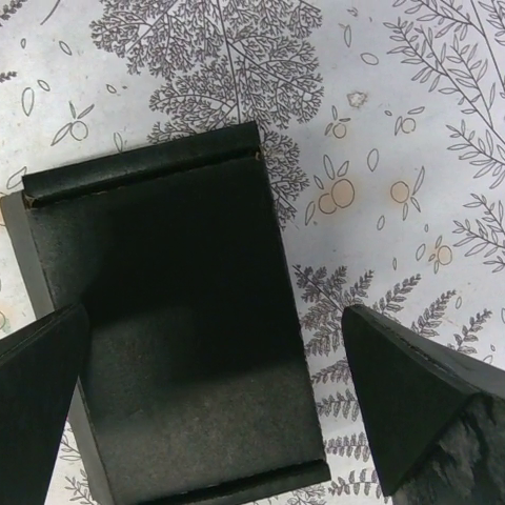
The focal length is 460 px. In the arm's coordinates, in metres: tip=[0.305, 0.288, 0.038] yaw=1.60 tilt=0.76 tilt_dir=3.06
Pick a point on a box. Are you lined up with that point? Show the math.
Box: pixel (144, 228)
Spot straight below the gripper: (212, 309)
Gap right in the picture: about -0.022 m
Gap up in the picture: about 0.028 m
Picture right, in the arm's axes = (cos(yaw), sin(yaw)) = (cos(1.60), sin(1.60)) = (-0.029, 1.000)
Picture up, in the arm's axes = (-sin(yaw), cos(yaw)) = (-1.000, -0.029)
Move = gap right * picture right + gap up * picture up = -0.022 * (-0.029, 1.000) + 0.028 * (-1.000, -0.029) = (-0.027, -0.023) m
Goal = tip + move = (0.305, 0.288) + (-0.027, -0.023) = (0.278, 0.265) m
Distance to move = sqrt((-0.027)^2 + (-0.023)^2) = 0.035 m
Lined up (within 0.02 m)? 0.035 >= 0.02, so no
